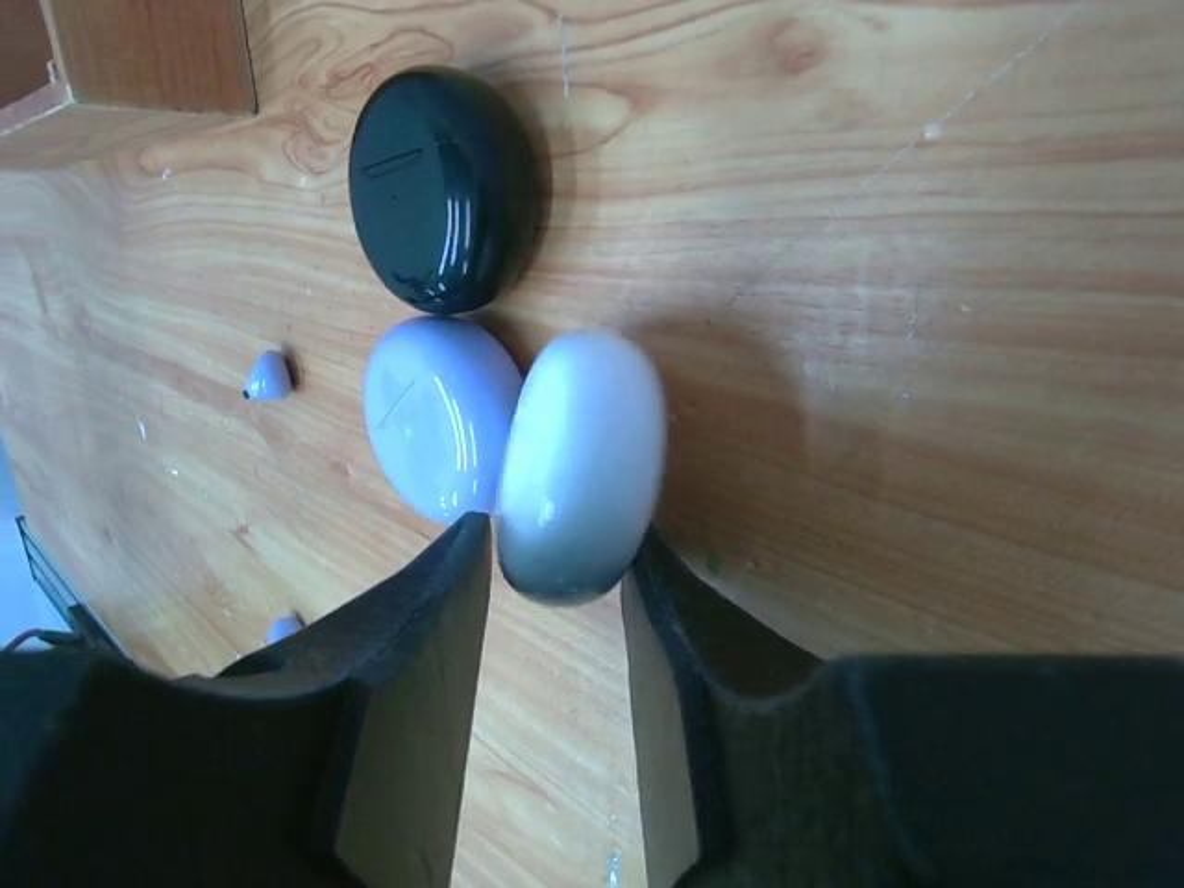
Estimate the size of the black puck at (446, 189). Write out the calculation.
Physical size ≈ 4.6 cm
Edges: (446, 69), (446, 313)
Size in pixels = 313 - 69 = 244 px
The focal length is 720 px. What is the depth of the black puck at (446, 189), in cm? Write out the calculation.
Depth = focal length × physical size / size in pixels = 720 × 4.6 / 244 = 13.6 cm
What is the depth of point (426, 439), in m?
0.158
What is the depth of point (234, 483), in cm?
30.6
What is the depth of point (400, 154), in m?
0.141
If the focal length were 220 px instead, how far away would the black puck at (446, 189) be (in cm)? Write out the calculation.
Depth = focal length × physical size / size in pixels = 220 × 4.6 / 244 = 4.1 cm
